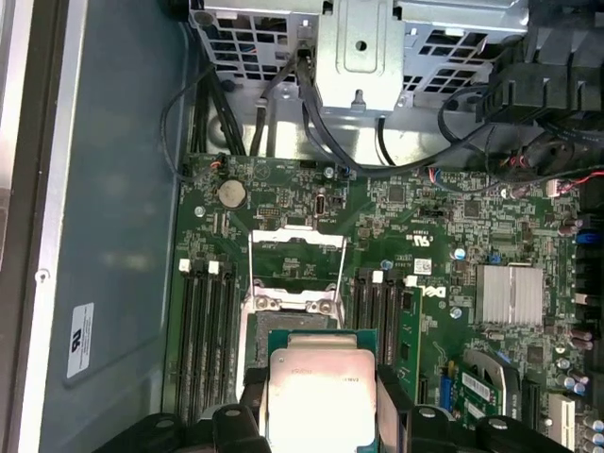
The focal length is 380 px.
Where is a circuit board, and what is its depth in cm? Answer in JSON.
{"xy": [408, 228], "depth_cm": 28.1}
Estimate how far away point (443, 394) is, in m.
0.268
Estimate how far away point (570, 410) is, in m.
0.262
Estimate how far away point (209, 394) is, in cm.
26.9
